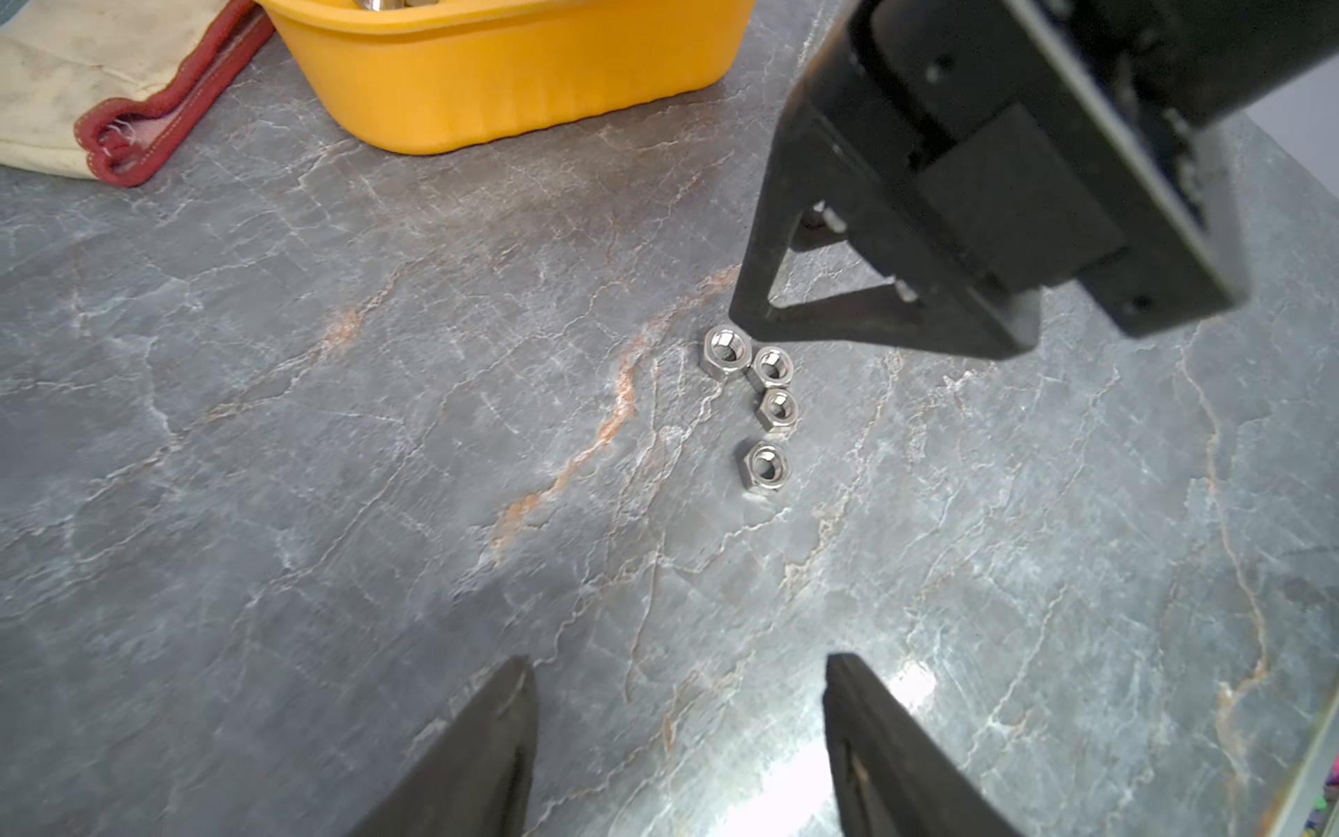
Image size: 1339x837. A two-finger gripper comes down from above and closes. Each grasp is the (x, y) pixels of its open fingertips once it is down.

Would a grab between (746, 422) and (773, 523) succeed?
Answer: Yes

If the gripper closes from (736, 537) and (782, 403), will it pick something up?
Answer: No

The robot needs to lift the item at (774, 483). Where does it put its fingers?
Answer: [[732, 430], [795, 514]]

